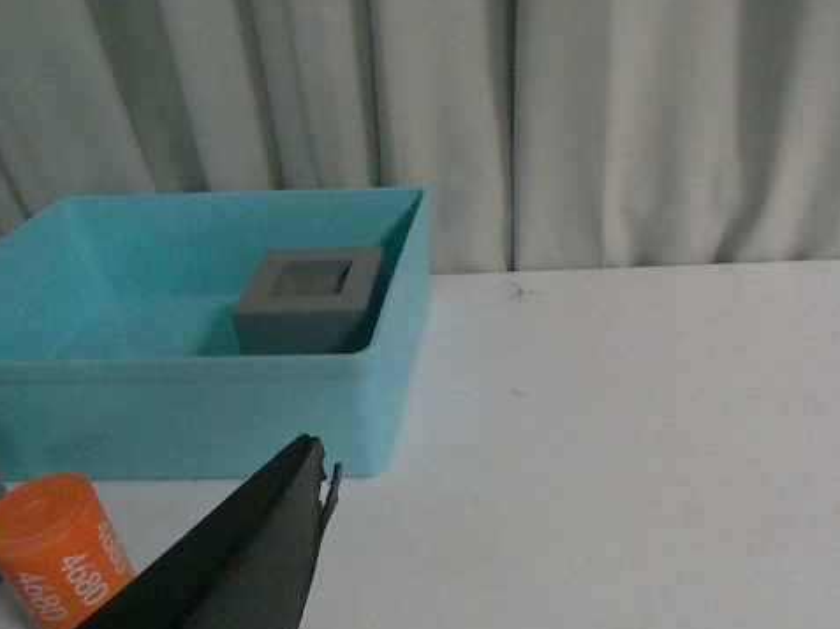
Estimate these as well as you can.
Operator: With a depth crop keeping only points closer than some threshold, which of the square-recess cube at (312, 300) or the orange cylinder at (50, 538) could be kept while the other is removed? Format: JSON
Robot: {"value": "the orange cylinder"}
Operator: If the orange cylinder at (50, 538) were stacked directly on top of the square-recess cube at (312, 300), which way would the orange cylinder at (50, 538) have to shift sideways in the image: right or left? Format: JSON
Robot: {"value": "right"}
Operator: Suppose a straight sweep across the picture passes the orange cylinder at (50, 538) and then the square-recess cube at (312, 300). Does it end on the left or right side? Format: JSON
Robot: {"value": "right"}
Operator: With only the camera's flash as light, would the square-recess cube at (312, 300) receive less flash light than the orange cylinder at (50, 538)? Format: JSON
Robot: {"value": "yes"}
